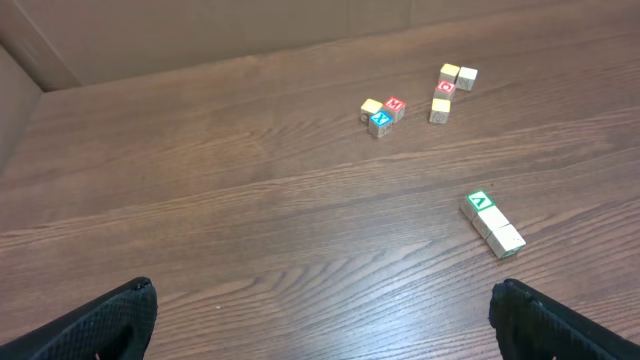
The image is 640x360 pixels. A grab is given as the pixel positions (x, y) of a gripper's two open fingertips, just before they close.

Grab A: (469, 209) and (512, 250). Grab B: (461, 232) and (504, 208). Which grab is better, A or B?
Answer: B

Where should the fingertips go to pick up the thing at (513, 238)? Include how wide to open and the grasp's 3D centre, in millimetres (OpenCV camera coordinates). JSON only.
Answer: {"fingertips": [[466, 238], [513, 220]], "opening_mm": 77, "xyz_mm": [237, 68, 455]}

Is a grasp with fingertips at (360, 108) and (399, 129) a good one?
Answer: Yes

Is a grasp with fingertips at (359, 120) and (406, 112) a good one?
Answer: Yes

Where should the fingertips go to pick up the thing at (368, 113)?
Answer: [[357, 115], [406, 119]]

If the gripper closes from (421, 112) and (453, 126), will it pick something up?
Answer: Yes

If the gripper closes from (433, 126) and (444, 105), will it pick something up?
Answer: Yes

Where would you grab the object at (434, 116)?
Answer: [[424, 112], [452, 117]]

